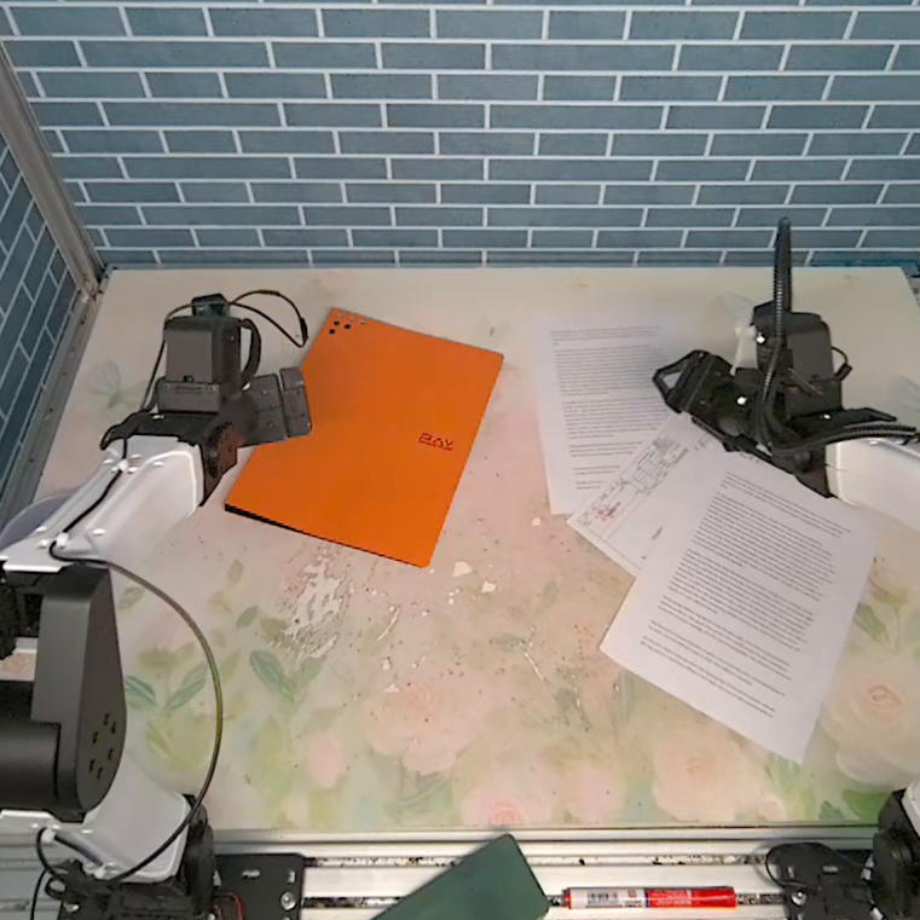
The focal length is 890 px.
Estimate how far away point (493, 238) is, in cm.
124.1
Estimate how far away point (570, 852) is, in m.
0.793
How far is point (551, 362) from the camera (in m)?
1.148
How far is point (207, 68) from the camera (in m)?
1.031
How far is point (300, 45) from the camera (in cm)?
101.5
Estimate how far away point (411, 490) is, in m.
1.010
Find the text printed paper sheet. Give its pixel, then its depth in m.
(733, 608), 0.928 m
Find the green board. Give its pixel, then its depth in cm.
(495, 879), 75.0 cm
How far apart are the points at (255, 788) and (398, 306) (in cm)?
60.6
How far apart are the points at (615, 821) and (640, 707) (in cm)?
10.5
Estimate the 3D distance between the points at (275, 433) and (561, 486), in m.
0.344
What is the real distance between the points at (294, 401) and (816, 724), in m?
0.589
